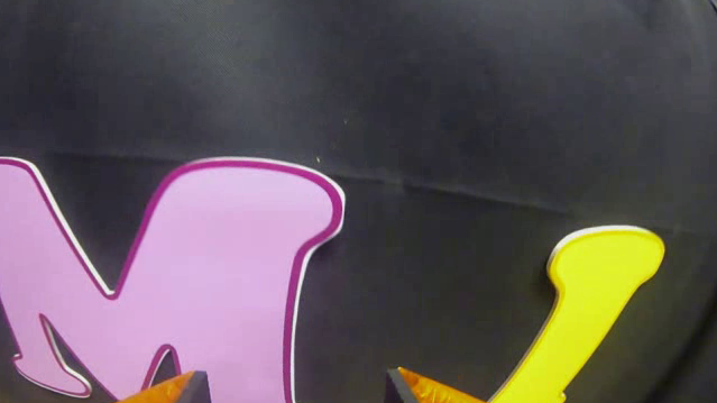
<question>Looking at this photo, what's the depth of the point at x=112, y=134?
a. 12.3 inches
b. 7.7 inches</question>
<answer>b.</answer>
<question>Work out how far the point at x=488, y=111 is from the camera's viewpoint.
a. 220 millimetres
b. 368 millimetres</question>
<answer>a.</answer>
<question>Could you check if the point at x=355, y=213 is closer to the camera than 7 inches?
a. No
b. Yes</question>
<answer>a.</answer>
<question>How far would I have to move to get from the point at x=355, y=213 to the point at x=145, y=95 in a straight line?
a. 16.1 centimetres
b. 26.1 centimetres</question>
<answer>a.</answer>
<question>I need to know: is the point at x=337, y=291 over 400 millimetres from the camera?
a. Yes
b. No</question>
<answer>b.</answer>
